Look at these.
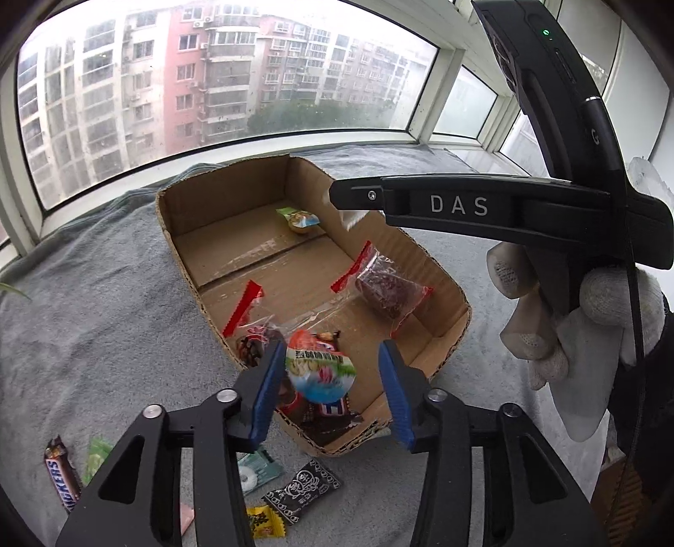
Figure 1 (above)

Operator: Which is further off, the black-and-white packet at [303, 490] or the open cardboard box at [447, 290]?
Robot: the open cardboard box
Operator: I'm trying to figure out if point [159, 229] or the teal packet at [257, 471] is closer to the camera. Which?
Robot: the teal packet at [257, 471]
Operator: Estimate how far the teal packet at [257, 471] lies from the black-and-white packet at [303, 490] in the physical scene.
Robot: 1.3 in
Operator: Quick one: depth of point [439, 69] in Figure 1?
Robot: 18.4 in
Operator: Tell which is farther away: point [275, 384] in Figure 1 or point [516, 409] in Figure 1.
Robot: point [275, 384] in Figure 1
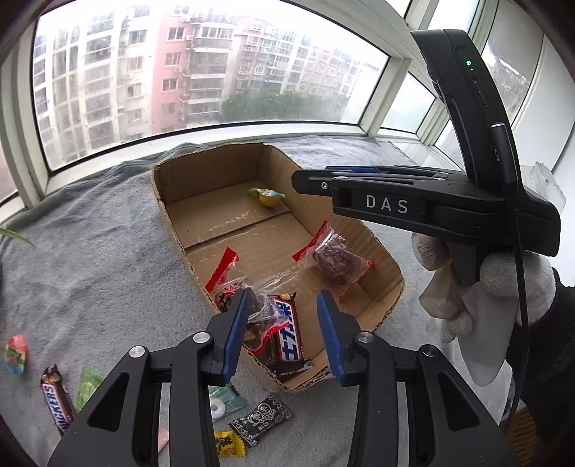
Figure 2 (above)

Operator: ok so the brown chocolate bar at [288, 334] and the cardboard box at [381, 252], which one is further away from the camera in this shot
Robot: the cardboard box
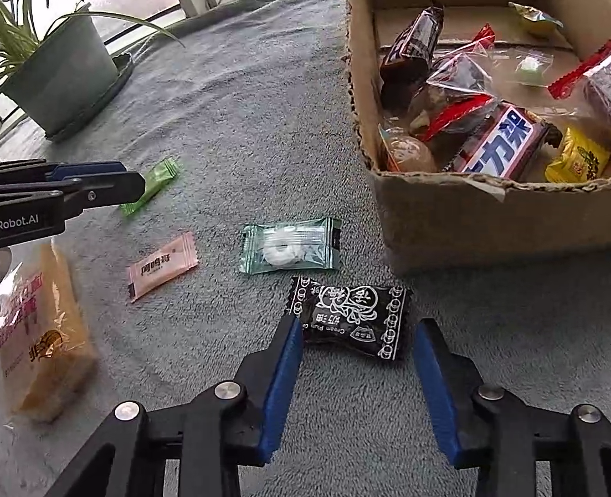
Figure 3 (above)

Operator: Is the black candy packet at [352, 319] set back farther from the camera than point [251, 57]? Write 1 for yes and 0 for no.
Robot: 0
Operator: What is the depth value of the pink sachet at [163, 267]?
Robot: 6.8 in
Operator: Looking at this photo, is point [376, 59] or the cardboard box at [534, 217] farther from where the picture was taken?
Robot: point [376, 59]
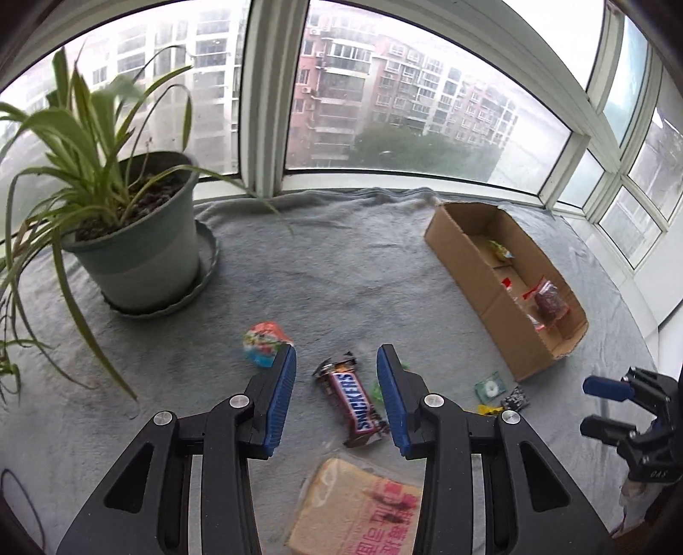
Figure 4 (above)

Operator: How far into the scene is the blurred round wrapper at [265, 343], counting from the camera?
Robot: 8.2 in
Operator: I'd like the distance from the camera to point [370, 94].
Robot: 12.8 in
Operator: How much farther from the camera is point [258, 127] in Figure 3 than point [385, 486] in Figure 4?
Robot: 2.7 in
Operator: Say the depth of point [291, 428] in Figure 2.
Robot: 5.5 in
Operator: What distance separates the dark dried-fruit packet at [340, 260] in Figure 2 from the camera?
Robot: 8.6 in
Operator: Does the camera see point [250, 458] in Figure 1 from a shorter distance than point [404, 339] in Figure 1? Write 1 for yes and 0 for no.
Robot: 1
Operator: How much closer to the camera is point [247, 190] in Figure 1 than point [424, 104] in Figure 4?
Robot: 3.5 in
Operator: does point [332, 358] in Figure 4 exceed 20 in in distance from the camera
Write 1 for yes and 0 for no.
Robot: 0
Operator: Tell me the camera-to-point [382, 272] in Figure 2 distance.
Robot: 8.8 in
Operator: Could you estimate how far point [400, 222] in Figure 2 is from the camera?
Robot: 3.4 in
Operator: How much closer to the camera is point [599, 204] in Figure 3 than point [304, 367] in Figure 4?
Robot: 6.0 in
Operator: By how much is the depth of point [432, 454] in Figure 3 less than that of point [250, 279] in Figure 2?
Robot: 4.8 in
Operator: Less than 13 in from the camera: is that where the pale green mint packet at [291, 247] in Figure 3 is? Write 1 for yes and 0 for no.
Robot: 1
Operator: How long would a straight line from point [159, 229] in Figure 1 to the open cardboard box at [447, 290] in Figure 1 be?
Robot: 12.1 in
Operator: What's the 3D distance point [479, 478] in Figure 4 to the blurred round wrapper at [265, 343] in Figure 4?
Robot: 9.4 in
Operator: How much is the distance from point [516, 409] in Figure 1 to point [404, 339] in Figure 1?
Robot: 6.4 in
